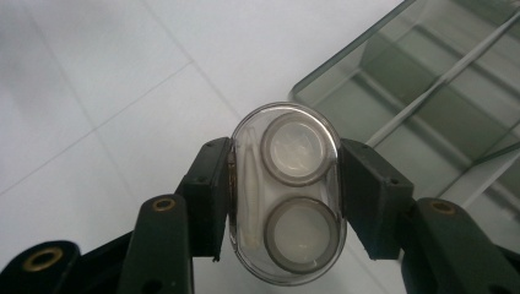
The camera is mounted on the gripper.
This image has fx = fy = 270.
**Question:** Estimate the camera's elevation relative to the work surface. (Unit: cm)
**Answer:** 17.2 cm

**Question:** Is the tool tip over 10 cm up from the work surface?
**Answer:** No

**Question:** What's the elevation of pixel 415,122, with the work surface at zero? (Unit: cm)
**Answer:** 0.0 cm

